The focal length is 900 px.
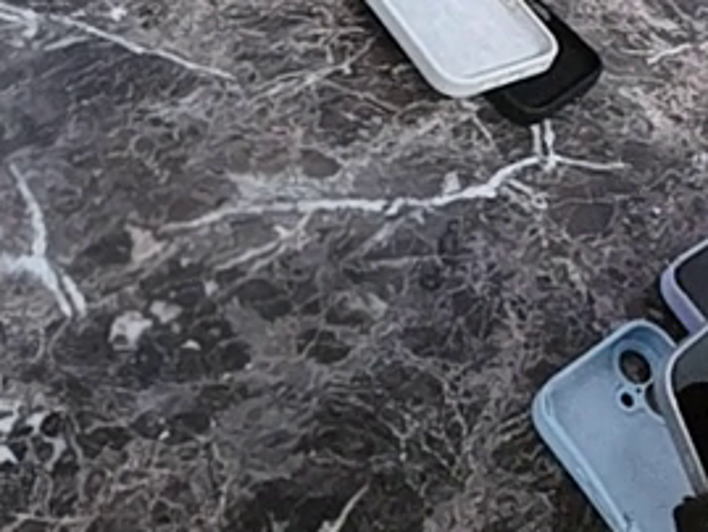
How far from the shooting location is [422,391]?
330 mm

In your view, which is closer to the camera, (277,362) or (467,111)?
(277,362)

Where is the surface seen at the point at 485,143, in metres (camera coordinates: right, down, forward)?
(0.061, -0.055, 0.408)

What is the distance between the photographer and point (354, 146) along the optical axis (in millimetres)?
384

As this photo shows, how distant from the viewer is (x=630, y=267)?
1.295 feet

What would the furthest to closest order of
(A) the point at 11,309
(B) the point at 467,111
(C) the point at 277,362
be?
(B) the point at 467,111
(C) the point at 277,362
(A) the point at 11,309

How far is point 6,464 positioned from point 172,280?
0.300 ft

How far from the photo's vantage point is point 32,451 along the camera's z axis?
0.898 ft

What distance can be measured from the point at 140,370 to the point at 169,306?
2.8 cm

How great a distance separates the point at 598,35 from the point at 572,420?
0.24 meters

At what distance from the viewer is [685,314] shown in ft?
1.25

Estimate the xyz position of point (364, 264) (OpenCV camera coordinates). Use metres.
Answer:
(0.004, -0.001, 0.352)

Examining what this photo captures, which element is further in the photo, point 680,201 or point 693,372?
point 680,201

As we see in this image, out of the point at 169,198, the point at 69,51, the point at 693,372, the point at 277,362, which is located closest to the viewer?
the point at 693,372

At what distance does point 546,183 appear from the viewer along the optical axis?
407mm

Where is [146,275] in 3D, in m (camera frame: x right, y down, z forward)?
(-0.075, 0.004, 0.321)

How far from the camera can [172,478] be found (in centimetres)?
28.4

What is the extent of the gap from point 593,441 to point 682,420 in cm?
7.0

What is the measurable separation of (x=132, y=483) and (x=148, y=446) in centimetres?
1.4

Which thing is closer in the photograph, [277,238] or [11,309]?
[11,309]

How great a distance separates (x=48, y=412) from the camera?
28.2 centimetres

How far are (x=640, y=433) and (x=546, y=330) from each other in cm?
5.7

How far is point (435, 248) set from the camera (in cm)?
36.7
